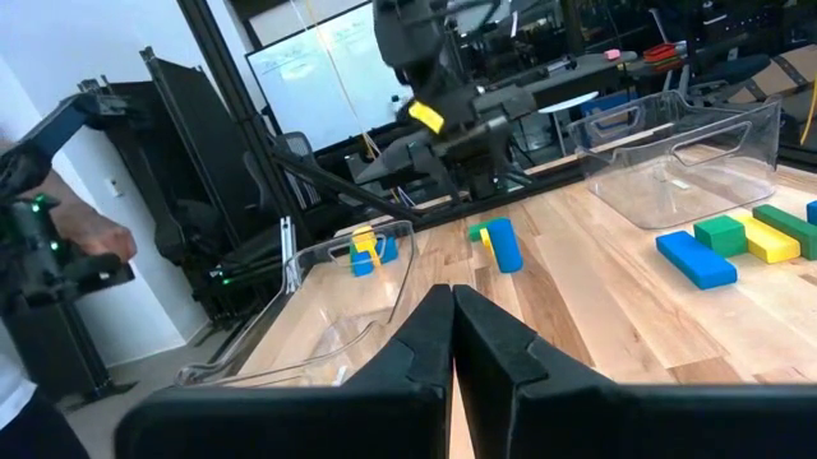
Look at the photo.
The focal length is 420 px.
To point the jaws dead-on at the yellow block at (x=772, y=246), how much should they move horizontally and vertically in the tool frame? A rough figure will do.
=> 299 mm to the right, 84 mm down
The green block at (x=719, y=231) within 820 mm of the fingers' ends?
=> Yes
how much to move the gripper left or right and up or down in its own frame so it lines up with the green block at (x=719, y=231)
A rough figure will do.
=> 271 mm to the right, 81 mm down
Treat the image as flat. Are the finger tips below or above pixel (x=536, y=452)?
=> Above
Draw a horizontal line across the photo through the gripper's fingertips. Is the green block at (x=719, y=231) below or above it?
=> Above
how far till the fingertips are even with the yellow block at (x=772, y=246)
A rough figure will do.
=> Roughly 237 mm
